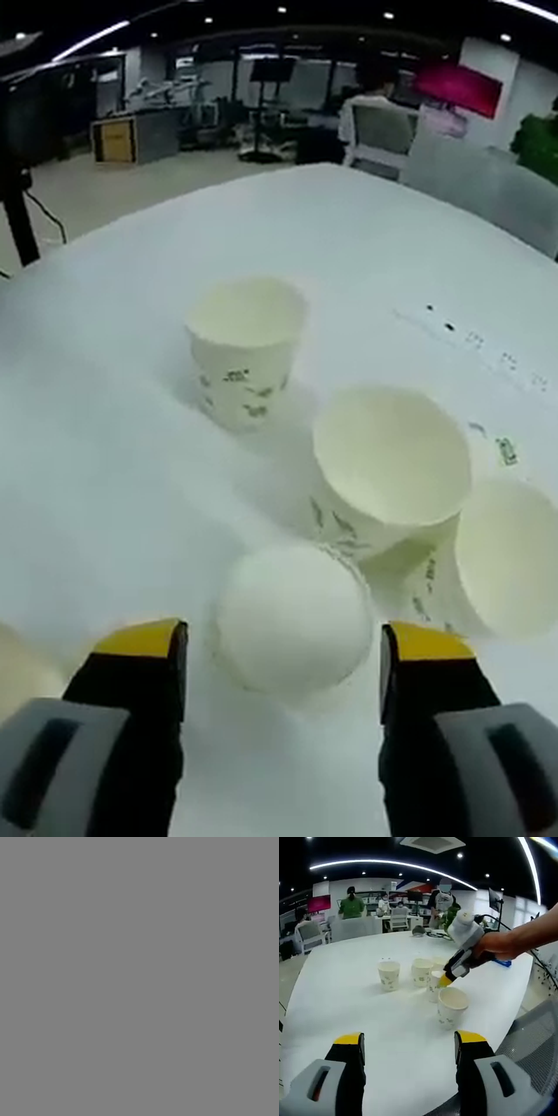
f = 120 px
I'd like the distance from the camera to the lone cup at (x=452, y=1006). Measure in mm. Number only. 269
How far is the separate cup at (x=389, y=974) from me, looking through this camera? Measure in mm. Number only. 367
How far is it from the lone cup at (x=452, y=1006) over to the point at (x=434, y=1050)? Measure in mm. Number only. 109
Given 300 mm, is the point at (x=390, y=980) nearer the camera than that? no
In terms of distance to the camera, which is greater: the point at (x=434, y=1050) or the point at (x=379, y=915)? point at (x=379, y=915)
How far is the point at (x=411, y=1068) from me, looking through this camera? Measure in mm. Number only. 204
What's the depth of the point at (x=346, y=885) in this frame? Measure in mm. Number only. 2714
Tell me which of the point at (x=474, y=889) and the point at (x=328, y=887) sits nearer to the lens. point at (x=328, y=887)
